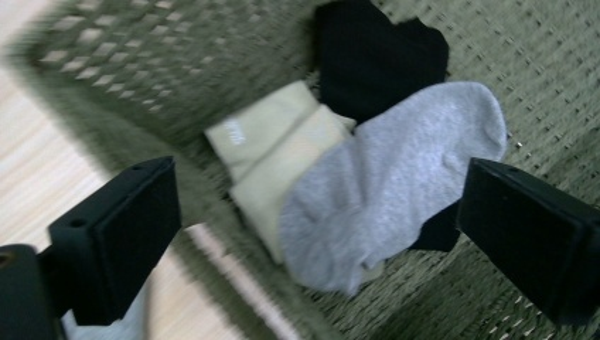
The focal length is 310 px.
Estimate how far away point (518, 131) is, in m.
0.220
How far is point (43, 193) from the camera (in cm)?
23.3
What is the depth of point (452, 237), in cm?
19.5
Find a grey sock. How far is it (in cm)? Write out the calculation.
Location: (387, 179)
Edges: (289, 268), (490, 93)
Apparent span = sqrt((490 - 289)^2 + (268 - 93)^2) = 267 px
Physical span: about 14.5 cm
Depth = focal length * physical span / apparent span = 310 * 14.5 / 267 = 16.8 cm
